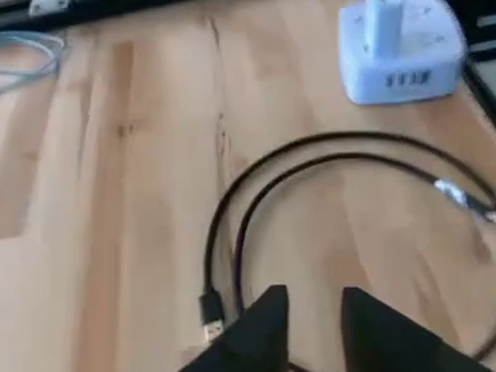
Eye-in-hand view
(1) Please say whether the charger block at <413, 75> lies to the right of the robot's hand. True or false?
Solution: True.
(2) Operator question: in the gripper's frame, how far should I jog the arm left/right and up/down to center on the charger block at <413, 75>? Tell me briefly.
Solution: Shift 10.7 centimeters to the right and 5.4 centimeters up.
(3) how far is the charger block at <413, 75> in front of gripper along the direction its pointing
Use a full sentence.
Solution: Along the gripper's pointing direction, the charger block at <413, 75> lies ahead of the fingertips by 29.6 centimeters.
